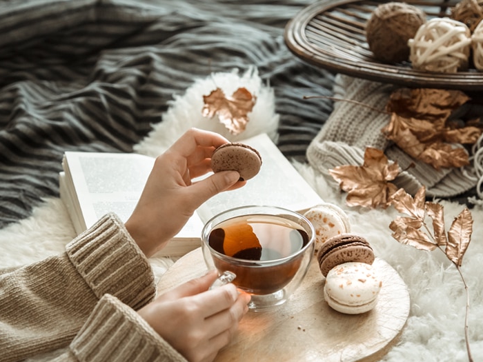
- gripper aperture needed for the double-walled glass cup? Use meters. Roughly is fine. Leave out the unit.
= 0.10
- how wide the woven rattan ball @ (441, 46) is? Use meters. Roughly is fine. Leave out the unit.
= 0.07
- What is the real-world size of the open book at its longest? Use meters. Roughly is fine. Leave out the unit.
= 0.28
